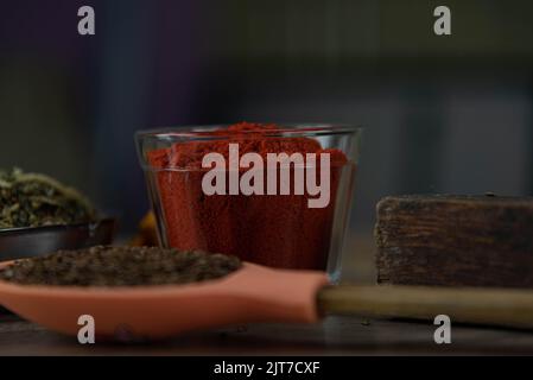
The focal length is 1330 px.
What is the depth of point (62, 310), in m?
0.424
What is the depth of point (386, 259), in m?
0.471
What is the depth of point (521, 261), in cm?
44.6
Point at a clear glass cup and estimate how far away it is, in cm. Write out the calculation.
Location: (252, 211)
Edge pixels: (145, 176), (349, 207)
Span in the image = √((349 - 145)² + (207 - 176)²) = 206 px
Actual span ≈ 7.7 cm
Depth = focal length · actual span / span in the image = 1330 · 7.7 / 206 = 49.7 cm
